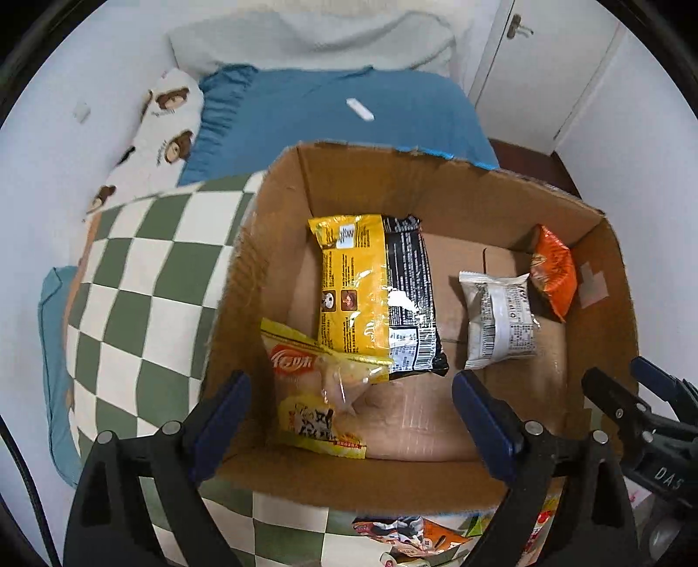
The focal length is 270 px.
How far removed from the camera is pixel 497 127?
1.47 meters

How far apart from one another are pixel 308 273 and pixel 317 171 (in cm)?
10.3

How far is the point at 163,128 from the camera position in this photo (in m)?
0.72

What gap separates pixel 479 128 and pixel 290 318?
107.7cm

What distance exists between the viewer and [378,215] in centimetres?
25.6

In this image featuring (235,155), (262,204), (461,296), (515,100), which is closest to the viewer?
(262,204)

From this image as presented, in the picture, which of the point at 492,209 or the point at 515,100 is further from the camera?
the point at 515,100

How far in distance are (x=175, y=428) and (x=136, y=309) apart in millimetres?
286

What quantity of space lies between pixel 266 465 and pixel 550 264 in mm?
308

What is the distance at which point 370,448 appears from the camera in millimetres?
218

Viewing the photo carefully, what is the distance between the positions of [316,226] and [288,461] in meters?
0.21

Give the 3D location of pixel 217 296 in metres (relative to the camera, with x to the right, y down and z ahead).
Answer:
(-0.147, -0.006, 0.255)

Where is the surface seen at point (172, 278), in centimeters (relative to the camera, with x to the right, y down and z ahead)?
(-21.8, -2.9, 26.3)

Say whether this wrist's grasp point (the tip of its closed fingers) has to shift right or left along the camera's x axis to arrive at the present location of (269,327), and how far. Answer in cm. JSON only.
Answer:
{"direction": "left", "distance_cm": 5.8}

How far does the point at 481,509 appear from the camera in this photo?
104mm

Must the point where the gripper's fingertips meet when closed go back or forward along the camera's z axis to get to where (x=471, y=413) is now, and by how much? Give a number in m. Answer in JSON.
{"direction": "back", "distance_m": 0.038}

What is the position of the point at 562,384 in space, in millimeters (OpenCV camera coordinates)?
(233, 92, 228)

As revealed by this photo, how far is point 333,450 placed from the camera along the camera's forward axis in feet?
0.68

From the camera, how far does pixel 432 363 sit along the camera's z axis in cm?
22.7

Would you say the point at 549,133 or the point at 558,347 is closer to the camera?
the point at 558,347

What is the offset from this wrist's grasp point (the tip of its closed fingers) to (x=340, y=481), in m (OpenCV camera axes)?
(-0.011, 0.083, 0.019)

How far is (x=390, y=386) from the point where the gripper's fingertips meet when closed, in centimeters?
11.8

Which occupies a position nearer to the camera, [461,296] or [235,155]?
[461,296]

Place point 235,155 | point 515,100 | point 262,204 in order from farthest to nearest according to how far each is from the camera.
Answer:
1. point 515,100
2. point 235,155
3. point 262,204

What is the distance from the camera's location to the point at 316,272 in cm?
27.3

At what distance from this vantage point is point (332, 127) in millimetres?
816

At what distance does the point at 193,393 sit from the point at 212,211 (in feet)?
0.71
